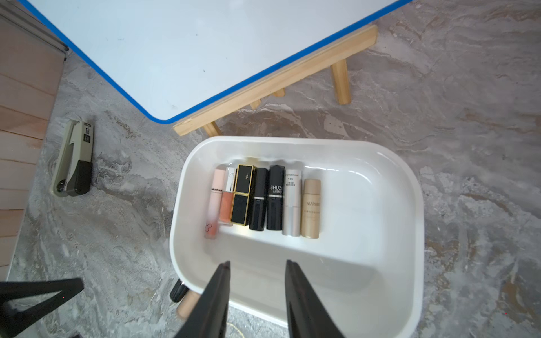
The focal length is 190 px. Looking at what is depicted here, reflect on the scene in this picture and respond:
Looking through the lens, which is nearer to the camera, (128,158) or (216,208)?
(216,208)

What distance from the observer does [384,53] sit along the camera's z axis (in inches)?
9.58

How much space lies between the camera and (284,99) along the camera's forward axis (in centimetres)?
28.0

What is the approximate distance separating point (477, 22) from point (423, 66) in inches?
2.68

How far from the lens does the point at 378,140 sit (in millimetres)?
228

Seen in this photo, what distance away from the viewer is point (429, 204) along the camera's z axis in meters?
0.202

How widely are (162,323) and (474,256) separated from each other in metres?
0.399

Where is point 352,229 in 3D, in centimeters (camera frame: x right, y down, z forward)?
(10.7, 6.7, 21.8)

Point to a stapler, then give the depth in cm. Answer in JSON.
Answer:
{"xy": [72, 163], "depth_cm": 38.5}

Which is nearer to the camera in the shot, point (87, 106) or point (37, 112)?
point (87, 106)

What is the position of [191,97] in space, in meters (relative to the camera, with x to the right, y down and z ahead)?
(-0.079, -0.074, 0.218)

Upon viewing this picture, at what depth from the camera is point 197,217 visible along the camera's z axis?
0.252m

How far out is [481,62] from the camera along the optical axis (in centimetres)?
20.9

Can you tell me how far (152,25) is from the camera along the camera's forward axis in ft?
0.535

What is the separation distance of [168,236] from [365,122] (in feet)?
1.092

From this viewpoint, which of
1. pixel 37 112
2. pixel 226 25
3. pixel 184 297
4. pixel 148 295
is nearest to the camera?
pixel 226 25

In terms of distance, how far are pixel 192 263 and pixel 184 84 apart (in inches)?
7.64

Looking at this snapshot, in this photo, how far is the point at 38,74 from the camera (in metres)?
0.517
